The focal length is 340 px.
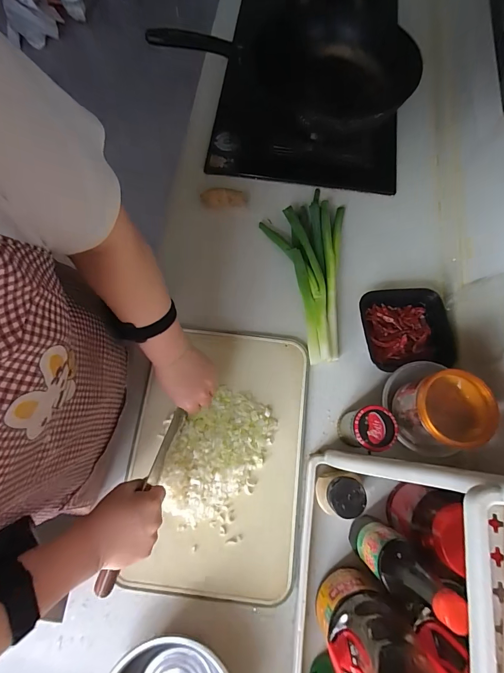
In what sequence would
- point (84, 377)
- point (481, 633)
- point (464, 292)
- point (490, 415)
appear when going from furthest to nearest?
point (464, 292) → point (490, 415) → point (84, 377) → point (481, 633)

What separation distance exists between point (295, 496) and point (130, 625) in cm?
30.6

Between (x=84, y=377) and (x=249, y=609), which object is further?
(x=249, y=609)

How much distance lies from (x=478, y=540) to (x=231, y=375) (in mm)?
415

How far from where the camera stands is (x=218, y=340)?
64.7 cm

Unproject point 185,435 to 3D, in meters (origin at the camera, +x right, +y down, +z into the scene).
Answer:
(-0.109, 0.161, 0.579)

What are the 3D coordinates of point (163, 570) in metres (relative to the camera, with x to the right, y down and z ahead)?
(-0.135, 0.354, 0.544)

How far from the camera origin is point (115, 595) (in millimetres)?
541

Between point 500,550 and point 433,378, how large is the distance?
0.702 ft

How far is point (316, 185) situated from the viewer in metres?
0.755

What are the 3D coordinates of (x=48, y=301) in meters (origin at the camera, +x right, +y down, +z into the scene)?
(-0.148, -0.027, 0.250)

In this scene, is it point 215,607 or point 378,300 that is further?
point 378,300

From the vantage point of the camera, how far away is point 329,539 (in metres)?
0.572

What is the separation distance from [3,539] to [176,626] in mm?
301

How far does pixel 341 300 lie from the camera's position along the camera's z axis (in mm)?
692

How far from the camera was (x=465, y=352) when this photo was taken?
58.9 centimetres

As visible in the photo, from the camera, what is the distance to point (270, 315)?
0.675 meters

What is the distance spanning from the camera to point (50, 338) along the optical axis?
25.1cm

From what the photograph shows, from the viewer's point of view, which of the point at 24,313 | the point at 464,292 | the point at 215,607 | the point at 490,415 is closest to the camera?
the point at 24,313

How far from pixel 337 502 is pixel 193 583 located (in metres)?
0.253

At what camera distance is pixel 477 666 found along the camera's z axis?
0.292 m

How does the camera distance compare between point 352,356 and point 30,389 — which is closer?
point 30,389

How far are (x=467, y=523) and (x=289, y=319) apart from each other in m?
0.415
